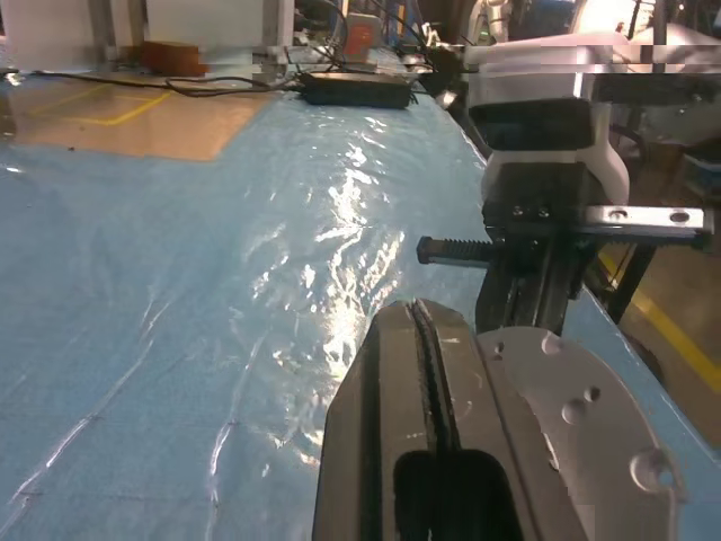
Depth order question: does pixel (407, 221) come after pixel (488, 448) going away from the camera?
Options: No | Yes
Yes
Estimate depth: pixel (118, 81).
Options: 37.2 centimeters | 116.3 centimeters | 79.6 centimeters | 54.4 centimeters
79.6 centimeters
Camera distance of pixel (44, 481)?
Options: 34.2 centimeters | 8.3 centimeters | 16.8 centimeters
16.8 centimeters
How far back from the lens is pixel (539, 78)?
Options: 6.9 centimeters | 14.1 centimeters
14.1 centimeters
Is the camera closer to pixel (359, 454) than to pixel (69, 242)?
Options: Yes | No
Yes
